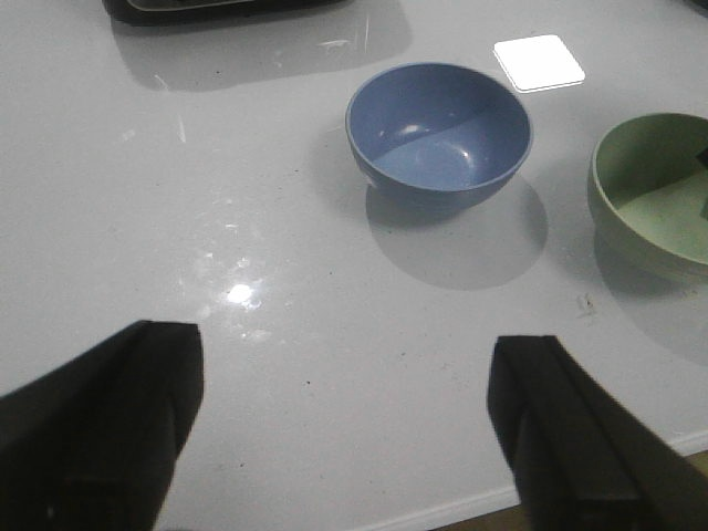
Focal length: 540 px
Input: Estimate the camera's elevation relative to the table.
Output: It's 0.32 meters up.
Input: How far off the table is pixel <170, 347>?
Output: Its height is 0.23 meters.
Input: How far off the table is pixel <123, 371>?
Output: It's 0.24 meters up.
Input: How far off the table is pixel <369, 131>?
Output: Its height is 0.03 meters.
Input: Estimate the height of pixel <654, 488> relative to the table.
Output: Its height is 0.25 meters.
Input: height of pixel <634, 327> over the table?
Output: It's 0.00 meters up.
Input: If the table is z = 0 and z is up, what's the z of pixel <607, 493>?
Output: Its height is 0.25 meters.
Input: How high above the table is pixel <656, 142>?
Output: Its height is 0.04 meters.
